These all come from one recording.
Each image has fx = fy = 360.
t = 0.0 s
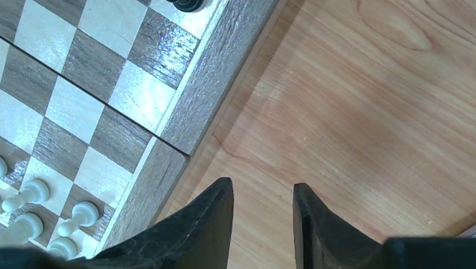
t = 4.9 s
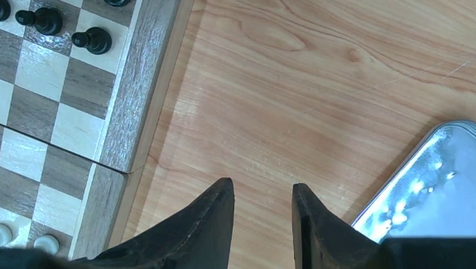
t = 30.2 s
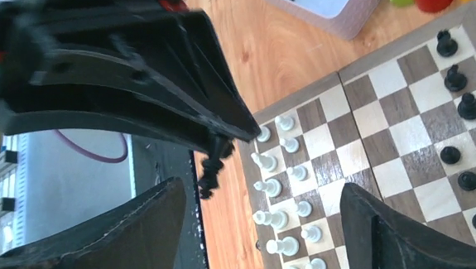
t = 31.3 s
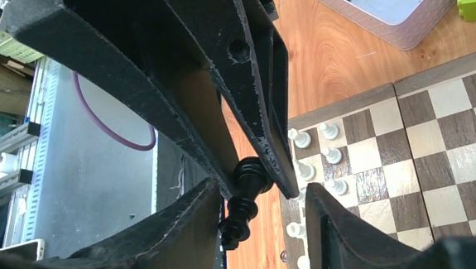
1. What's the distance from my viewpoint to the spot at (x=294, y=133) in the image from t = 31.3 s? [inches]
Relative to the camera, the spot at (x=294, y=133) in the image from t = 31.3 s sits at a depth of 15.0 in.
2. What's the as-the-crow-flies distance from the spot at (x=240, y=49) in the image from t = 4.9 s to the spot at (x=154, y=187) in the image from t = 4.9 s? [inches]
From the spot at (x=240, y=49) in the image from t = 4.9 s to the spot at (x=154, y=187) in the image from t = 4.9 s it is 4.6 in.
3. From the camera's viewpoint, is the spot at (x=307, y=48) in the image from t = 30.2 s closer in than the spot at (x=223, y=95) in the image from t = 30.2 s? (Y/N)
N.
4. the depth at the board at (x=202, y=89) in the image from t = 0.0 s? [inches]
The camera is separated from the board at (x=202, y=89) in the image from t = 0.0 s by 7.4 in.
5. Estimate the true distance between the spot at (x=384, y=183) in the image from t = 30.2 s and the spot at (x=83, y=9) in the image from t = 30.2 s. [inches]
The distance of the spot at (x=384, y=183) in the image from t = 30.2 s from the spot at (x=83, y=9) in the image from t = 30.2 s is about 10.7 in.
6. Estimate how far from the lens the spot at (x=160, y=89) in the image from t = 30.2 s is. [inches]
The estimated depth of the spot at (x=160, y=89) in the image from t = 30.2 s from the camera is 6.9 in.
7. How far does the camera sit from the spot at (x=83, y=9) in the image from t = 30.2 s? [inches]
The spot at (x=83, y=9) in the image from t = 30.2 s has a depth from the camera of 6.0 in.
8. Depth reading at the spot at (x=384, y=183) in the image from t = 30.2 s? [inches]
In camera coordinates, the spot at (x=384, y=183) in the image from t = 30.2 s has a depth of 12.4 in.
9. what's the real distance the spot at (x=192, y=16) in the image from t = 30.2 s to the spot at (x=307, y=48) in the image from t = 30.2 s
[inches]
The 3D distance between the spot at (x=192, y=16) in the image from t = 30.2 s and the spot at (x=307, y=48) in the image from t = 30.2 s comes to 10.3 in.
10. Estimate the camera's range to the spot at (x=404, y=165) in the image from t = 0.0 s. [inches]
The spot at (x=404, y=165) in the image from t = 0.0 s appears at a camera distance of 7.7 in.
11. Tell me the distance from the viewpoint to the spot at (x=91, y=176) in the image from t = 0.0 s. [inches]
The distance from the camera to the spot at (x=91, y=176) in the image from t = 0.0 s is 8.8 in.
